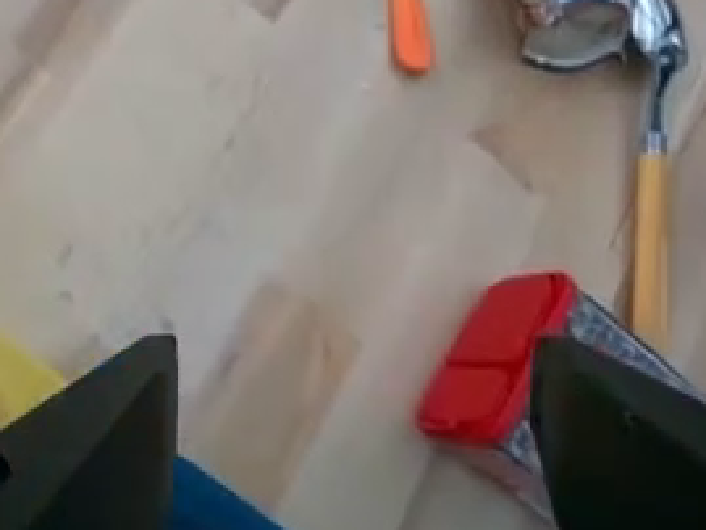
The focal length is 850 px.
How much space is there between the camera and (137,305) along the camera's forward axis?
0.880 feet

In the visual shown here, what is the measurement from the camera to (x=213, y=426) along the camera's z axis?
10.86 inches

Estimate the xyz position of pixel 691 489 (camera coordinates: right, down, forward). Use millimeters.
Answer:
(29, 19, 76)

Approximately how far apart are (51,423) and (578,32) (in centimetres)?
30.3

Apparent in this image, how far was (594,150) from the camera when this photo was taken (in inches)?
14.22

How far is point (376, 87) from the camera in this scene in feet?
1.04

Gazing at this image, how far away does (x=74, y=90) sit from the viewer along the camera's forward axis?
0.871 ft

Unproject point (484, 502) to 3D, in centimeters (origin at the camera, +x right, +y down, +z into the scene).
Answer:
(4.7, 8.6, 31.9)

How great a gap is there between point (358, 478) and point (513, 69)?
17.2 centimetres

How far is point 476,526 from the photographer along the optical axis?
1.037 feet

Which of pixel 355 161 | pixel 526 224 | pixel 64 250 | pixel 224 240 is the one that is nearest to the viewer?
pixel 64 250

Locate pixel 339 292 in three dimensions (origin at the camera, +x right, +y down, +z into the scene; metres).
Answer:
(-0.005, 0.009, 0.301)

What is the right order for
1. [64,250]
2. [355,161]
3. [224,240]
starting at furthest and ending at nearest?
[355,161]
[224,240]
[64,250]

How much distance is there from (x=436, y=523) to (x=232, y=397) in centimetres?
8.9

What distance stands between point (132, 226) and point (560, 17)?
0.18 metres

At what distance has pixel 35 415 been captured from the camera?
0.259ft

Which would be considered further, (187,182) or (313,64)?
(313,64)

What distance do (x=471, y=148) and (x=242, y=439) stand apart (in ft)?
0.46

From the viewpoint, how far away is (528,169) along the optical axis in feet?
1.13

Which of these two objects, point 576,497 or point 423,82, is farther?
point 423,82

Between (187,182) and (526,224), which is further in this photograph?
(526,224)

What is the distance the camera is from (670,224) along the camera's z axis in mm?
376

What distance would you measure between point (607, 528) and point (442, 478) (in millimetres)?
226
